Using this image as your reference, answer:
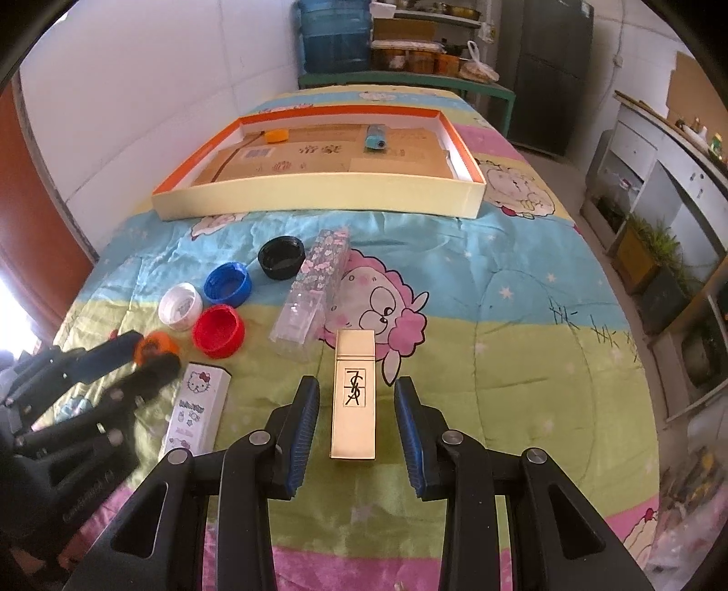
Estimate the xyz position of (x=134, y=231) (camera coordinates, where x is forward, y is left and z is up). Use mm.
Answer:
(222, 242, 86)

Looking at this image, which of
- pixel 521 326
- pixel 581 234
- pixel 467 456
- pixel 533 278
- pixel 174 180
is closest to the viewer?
pixel 467 456

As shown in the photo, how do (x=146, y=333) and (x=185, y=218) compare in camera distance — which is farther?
(x=185, y=218)

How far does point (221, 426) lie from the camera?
119 mm

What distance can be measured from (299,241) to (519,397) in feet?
0.525

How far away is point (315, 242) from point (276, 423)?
0.112 metres

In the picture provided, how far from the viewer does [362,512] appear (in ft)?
0.320

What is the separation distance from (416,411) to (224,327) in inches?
4.57

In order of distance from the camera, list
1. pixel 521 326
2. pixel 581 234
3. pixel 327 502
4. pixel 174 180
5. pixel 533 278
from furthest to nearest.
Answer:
pixel 174 180 > pixel 581 234 > pixel 533 278 > pixel 521 326 > pixel 327 502

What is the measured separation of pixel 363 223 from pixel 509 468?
17.9 cm

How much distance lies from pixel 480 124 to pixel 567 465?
501 mm

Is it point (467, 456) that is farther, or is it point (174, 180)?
point (174, 180)

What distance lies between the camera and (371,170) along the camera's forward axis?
24.6 centimetres

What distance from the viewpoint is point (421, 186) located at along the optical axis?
0.614 ft

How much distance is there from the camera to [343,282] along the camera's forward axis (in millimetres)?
169

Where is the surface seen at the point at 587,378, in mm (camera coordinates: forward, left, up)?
(125, -139, -41)

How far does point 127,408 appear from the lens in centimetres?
9.1

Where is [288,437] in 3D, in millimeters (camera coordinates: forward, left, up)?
(80, 22, -39)

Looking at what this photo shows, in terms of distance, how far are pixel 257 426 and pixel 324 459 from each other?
0.117ft

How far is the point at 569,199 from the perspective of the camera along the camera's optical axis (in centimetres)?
120.3

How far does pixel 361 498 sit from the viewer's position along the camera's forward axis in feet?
0.333

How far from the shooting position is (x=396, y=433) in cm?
11.8

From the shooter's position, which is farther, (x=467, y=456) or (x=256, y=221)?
(x=256, y=221)
